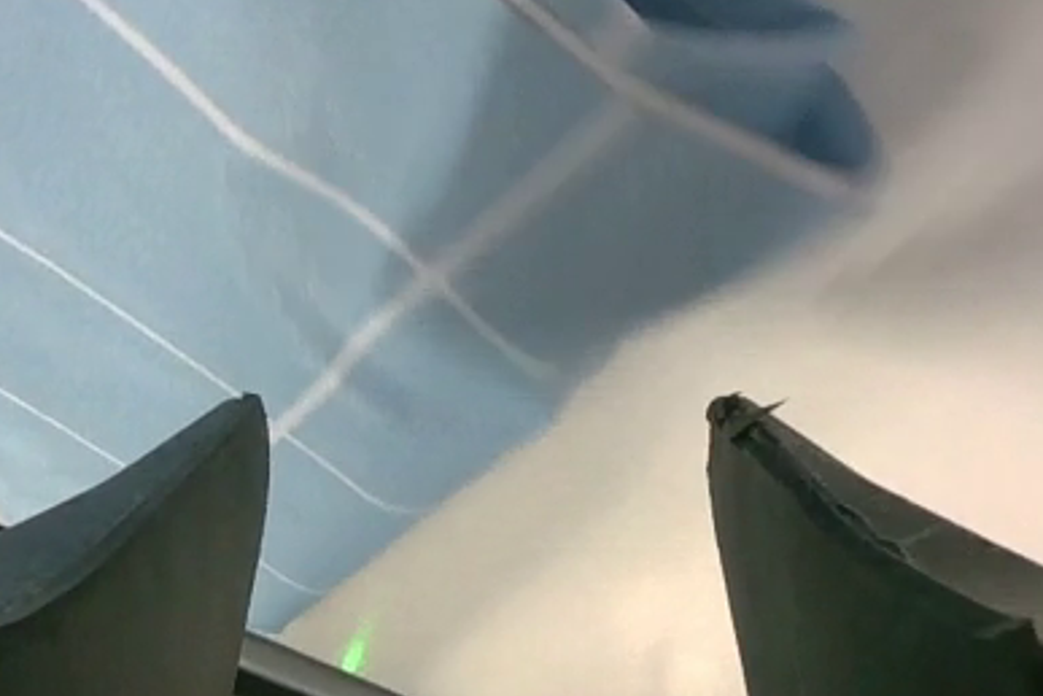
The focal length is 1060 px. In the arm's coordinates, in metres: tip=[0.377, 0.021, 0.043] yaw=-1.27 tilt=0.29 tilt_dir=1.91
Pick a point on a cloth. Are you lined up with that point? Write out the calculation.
Cloth: at (117, 60)
Spot straight below the gripper: (530, 283)
Offset right in the picture ≈ -0.067 m
Offset up in the picture ≈ 0.025 m
Picture right, in the arm's axes = (cos(yaw), sin(yaw)) = (cos(-1.27), sin(-1.27)) = (0.296, -0.955)
Picture up, in the arm's axes = (-sin(yaw), cos(yaw)) = (0.955, 0.296)
Move = offset right × picture right + offset up × picture up = -0.067 × (0.296, -0.955) + 0.025 × (0.955, 0.296) = (0.004, 0.071) m
Target = tip + move = (0.377, 0.021) + (0.004, 0.071) = (0.381, 0.092) m
Distance to move = √(0.004² + 0.071²) = 0.071 m
Lined up (within 0.02 m)? 0.071 ≥ 0.02, so no
